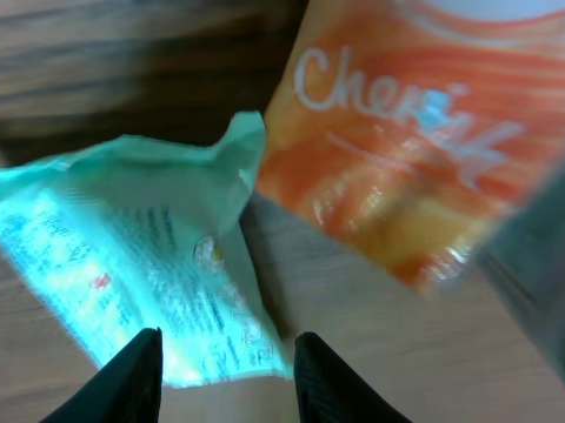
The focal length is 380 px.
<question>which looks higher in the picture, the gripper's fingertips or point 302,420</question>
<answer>the gripper's fingertips</answer>
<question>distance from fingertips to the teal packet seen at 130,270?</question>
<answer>~36 mm</answer>
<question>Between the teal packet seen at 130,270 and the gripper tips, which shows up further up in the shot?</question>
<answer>the teal packet seen at 130,270</answer>
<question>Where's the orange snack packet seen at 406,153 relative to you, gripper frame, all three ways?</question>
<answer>35 mm to the right, 50 mm up, 2 mm forward</answer>
